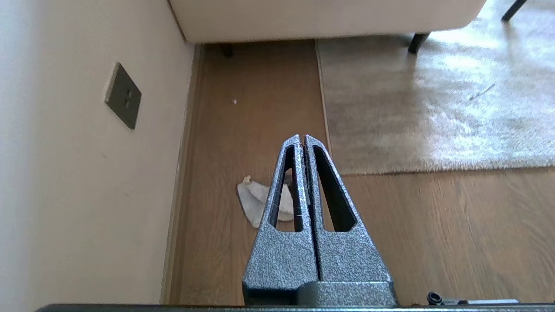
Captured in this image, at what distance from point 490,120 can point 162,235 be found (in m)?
0.98

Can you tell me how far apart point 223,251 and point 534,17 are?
4.493 feet

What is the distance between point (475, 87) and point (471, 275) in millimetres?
591

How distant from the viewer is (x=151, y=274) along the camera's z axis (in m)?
0.58

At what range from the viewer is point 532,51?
96.6cm

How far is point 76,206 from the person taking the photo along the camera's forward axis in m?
0.37

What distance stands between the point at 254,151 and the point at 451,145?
577mm

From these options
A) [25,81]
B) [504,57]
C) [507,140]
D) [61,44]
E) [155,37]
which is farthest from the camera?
[504,57]

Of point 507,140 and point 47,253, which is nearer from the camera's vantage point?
point 47,253

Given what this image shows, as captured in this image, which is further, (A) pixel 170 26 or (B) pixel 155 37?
(A) pixel 170 26

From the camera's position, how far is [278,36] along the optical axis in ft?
2.70

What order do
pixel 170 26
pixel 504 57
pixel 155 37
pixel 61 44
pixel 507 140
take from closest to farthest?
pixel 61 44 → pixel 155 37 → pixel 170 26 → pixel 507 140 → pixel 504 57

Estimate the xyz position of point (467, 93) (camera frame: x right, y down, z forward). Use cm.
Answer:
(60.9, -22.0, 89.7)

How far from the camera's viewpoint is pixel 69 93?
1.185ft

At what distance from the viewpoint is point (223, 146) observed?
0.85m

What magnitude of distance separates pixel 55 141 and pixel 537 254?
39.63 inches

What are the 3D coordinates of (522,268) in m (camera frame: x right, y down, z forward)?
(0.593, 0.256, 0.680)

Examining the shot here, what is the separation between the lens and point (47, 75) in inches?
12.97

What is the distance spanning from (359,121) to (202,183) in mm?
503

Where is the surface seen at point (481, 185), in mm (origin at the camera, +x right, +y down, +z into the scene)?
(563, 64, 774)

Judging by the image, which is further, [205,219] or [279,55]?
[279,55]

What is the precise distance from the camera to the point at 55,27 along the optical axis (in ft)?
1.12

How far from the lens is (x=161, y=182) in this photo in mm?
642
